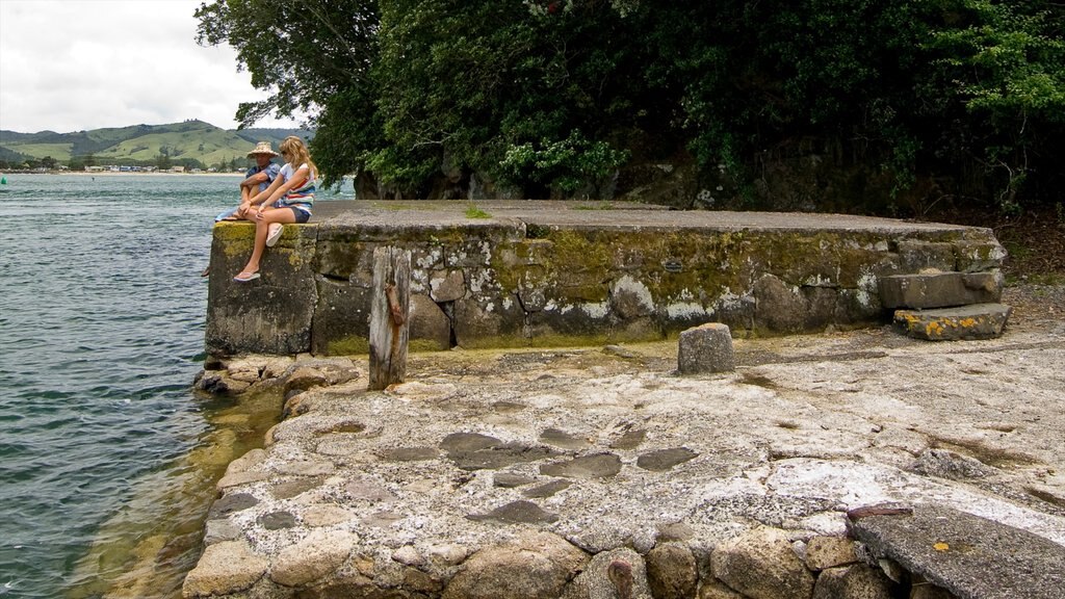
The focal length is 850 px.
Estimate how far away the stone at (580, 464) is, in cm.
393.8
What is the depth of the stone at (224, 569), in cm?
307.4
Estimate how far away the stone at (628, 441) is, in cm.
427.0
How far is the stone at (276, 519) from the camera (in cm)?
340.6
